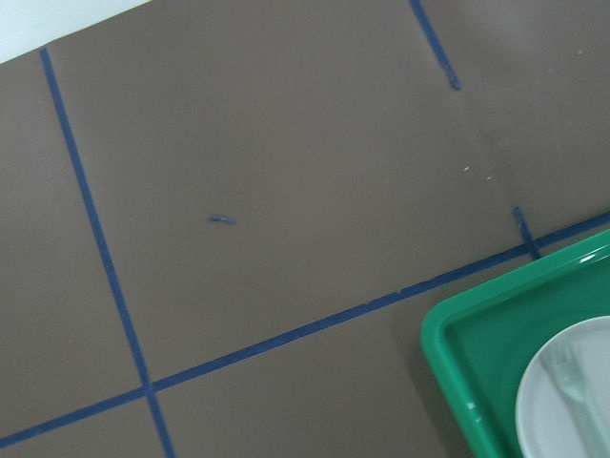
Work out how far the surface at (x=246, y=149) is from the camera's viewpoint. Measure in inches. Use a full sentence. The z-distance from the camera to the surface at (x=246, y=149) is 18.3 inches.
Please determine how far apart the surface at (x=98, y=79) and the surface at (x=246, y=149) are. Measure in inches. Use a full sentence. A string stretched from the surface at (x=98, y=79) to the surface at (x=246, y=149) would measure 7.5 inches.
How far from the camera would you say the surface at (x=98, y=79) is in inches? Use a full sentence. From where the picture was taken, the surface at (x=98, y=79) is about 19.4 inches away.
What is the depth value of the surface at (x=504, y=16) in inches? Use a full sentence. The distance from the camera to the surface at (x=504, y=16) is 17.9 inches.
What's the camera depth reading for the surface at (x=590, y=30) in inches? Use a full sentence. Judging by eye, the surface at (x=590, y=30) is 17.5 inches from the camera.
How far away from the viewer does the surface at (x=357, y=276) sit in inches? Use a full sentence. In this image, the depth of the surface at (x=357, y=276) is roughly 17.2 inches.
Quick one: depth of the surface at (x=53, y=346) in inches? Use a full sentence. Along the camera's viewing axis, the surface at (x=53, y=346) is 18.1 inches out.
